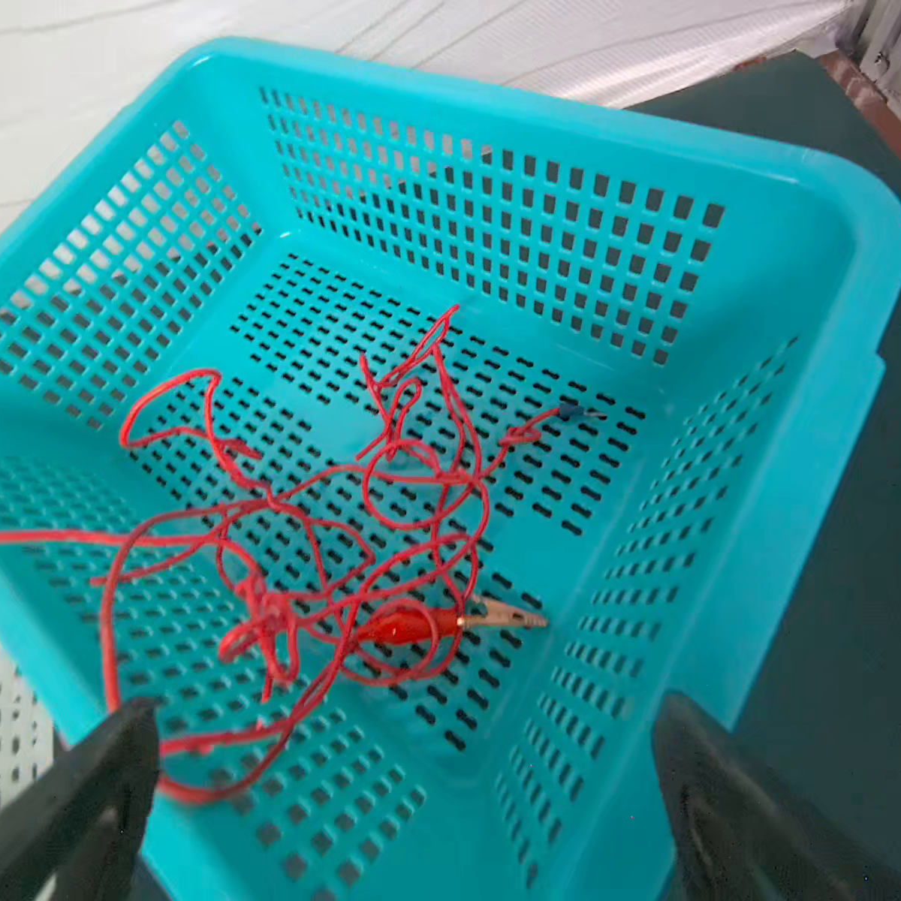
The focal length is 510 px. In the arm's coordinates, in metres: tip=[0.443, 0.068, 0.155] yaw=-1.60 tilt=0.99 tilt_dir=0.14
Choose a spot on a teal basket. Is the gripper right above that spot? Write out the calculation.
Teal basket: at (670, 270)
Where the gripper would land: (482, 734)
Offset right in the picture ≈ 0.099 m
Offset up in the picture ≈ 0.166 m
Picture right, in the arm's axes = (cos(yaw), sin(yaw)) = (cos(-1.60), sin(-1.60)) = (-0.029, -1.000)
Picture up, in the arm's axes = (-sin(yaw), cos(yaw)) = (1.000, -0.029)
Move = offset right × picture right + offset up × picture up = 0.099 × (-0.029, -1.000) + 0.166 × (1.000, -0.029) = (0.163, -0.104) m
Goal = tip + move = (0.443, 0.068) + (0.163, -0.104) = (0.606, -0.036) m
Length of the move = √(0.163² + (-0.104)²) = 0.193 m
Lined up (within 0.02 m)? 0.193 ≥ 0.02, so no
